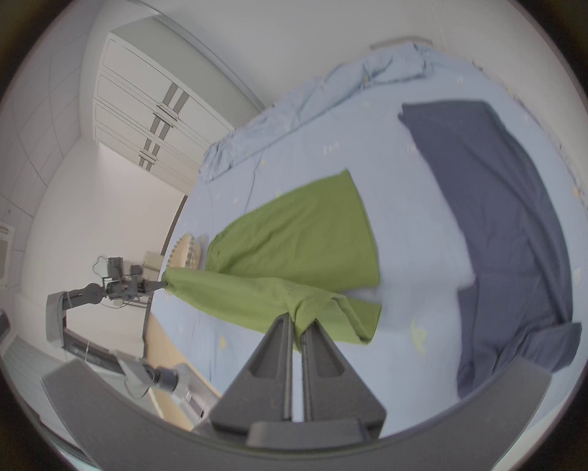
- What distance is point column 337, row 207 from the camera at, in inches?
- Its depth is about 12.5 in.
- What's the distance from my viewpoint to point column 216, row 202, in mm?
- Roughly 727 mm from the viewpoint.
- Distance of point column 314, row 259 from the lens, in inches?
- That's 11.7 in.
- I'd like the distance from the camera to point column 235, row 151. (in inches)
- Point column 235, row 151 sits about 31.2 in away.
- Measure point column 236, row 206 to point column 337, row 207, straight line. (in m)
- About 0.408 m apart.
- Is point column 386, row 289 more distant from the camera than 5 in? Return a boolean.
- true
